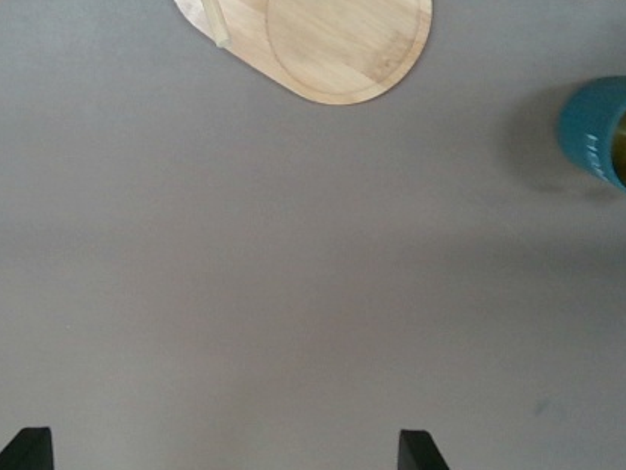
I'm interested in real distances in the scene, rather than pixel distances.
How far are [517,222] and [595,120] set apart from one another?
113mm

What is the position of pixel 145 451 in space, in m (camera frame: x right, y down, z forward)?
(-0.175, 0.227, 0.598)

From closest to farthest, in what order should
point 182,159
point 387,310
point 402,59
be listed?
point 402,59 → point 182,159 → point 387,310

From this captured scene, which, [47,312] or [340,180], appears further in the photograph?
[47,312]

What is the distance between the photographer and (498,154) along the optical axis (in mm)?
501

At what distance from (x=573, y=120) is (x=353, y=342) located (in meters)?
0.263

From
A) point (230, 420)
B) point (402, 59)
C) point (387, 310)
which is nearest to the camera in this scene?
point (402, 59)

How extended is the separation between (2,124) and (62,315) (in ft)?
0.618

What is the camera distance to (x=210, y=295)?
1.786 ft

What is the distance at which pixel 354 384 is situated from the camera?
0.566 m

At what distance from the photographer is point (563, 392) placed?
0.561 metres

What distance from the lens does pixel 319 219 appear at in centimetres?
52.1

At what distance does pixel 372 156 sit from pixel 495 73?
0.380 ft

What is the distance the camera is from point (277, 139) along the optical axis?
1.645 ft

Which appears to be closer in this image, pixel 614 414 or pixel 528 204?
pixel 528 204

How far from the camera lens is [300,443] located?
0.588 metres

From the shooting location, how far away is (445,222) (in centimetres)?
51.8

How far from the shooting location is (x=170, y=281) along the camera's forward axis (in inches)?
21.33

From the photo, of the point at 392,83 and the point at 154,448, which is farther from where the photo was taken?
the point at 154,448

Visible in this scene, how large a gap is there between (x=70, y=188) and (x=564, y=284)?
0.450 m

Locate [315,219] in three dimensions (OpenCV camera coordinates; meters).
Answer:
(0.001, -0.013, 0.521)

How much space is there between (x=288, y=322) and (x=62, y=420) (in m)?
0.267

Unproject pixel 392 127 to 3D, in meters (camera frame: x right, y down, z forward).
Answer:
(0.065, -0.089, 0.496)
